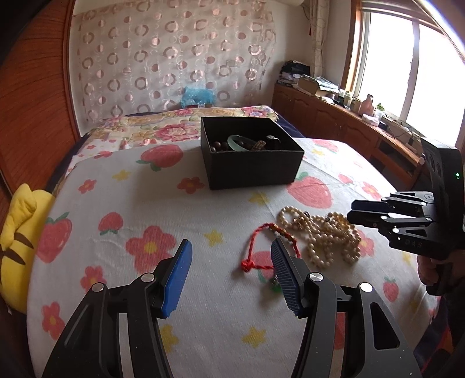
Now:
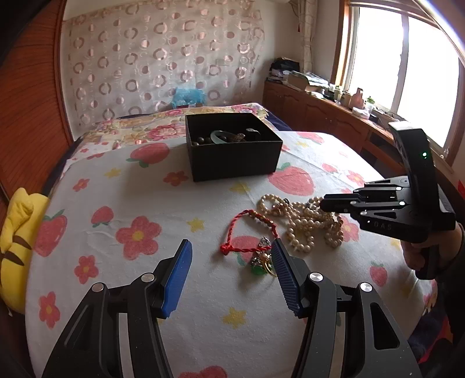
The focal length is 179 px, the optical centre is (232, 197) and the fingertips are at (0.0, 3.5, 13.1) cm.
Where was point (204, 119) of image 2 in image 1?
[221, 122]
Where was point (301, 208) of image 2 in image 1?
[320, 222]
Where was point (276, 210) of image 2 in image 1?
[296, 224]
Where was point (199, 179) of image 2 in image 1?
[216, 187]
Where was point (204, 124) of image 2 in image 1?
[222, 128]
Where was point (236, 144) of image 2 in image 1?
[258, 153]
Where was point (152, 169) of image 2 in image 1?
[165, 173]
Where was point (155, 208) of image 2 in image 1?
[169, 218]
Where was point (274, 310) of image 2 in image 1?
[293, 328]
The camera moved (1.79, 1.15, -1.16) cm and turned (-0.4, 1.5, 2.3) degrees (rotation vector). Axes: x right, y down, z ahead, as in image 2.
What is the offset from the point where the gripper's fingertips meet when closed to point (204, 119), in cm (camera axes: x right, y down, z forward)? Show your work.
Same point in image 1: (221, 122)
Lens distortion: small
Corrected for the turn = (221, 122) rotated by (0.4, -1.5, -2.3) degrees = (213, 121)
Parallax in x = 213 - 204 = 9 px, too small to triangulate
Depth by eye ≈ 29.9 cm
Right of the camera ≈ -5.0 cm
Down from the camera ≈ -14.2 cm
Offset = (right, down, depth) - fingertips = (-5.0, -14.2, 29.9) - (0.0, 3.5, 13.1) = (-5.0, -17.7, 16.8) cm
Is that point where the fingertips would close? no
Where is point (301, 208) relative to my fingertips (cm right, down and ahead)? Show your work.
Same point in image 1: (320, 222)
Lens distortion: too large to triangulate
Depth by eye ≈ 22.2 cm
Right of the camera ≈ 9.0 cm
Down from the camera ≈ 1.4 cm
Offset = (right, down, depth) - fingertips = (9.0, 1.4, 22.2) - (0.0, 3.5, 13.1) = (9.0, -2.1, 9.1) cm
Is that point where the fingertips would close? no
